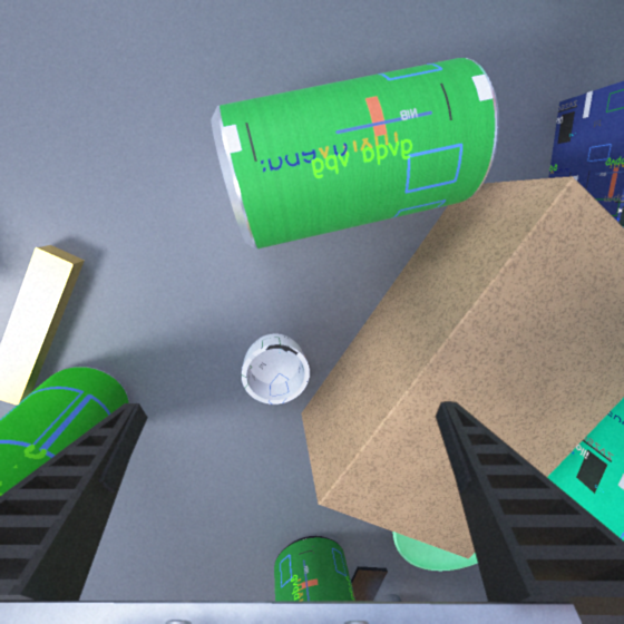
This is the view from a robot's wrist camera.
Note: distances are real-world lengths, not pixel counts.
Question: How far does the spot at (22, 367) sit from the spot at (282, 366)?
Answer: 0.157 m

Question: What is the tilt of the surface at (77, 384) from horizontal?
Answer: 90 deg

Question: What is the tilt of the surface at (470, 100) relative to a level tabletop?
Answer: 20 deg

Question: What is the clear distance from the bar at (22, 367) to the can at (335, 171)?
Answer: 0.098 m

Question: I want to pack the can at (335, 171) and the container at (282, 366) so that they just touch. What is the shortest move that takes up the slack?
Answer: 0.062 m

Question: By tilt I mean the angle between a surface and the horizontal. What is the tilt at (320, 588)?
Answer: 90 deg

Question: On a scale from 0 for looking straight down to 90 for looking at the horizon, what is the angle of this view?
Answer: 21 deg

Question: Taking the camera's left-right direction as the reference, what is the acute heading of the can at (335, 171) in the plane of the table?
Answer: 12 deg

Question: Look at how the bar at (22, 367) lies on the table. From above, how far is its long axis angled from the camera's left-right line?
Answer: 60 deg

